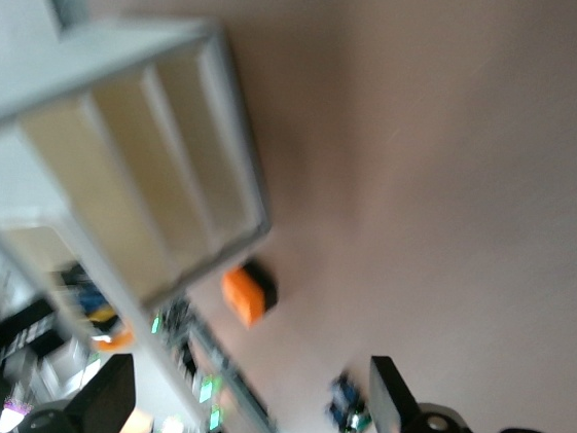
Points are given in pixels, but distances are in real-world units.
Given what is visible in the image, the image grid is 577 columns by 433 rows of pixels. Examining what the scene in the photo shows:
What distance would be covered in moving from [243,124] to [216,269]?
20.8cm

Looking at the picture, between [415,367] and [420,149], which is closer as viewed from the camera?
[420,149]

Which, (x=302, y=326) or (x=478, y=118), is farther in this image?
(x=302, y=326)

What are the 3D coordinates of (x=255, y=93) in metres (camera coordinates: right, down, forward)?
(-0.035, -0.131, 0.426)

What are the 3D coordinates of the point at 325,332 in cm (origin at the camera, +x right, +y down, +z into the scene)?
(5.6, 17.7, 60.4)

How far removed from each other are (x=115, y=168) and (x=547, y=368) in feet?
1.41

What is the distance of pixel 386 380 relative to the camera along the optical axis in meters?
0.13

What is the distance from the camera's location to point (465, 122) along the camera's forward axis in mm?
255

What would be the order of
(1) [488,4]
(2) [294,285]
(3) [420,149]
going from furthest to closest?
(2) [294,285]
(3) [420,149]
(1) [488,4]

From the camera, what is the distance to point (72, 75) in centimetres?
38.1

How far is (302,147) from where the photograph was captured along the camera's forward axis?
0.41 meters

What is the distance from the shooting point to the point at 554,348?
28.7 cm

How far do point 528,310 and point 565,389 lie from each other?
7.1 centimetres

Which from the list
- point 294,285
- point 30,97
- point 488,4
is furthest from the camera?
point 294,285

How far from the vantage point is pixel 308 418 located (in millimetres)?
947

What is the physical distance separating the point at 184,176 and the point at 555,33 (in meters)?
0.38

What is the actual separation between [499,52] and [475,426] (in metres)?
0.37

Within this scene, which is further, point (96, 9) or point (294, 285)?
point (96, 9)

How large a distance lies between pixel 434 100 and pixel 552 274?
136 millimetres

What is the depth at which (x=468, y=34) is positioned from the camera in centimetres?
22.7

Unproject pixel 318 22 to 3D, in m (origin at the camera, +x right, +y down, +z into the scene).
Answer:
(0.023, -0.149, 0.309)

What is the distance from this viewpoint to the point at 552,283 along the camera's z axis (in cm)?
26.3

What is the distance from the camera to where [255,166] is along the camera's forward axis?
0.51 m
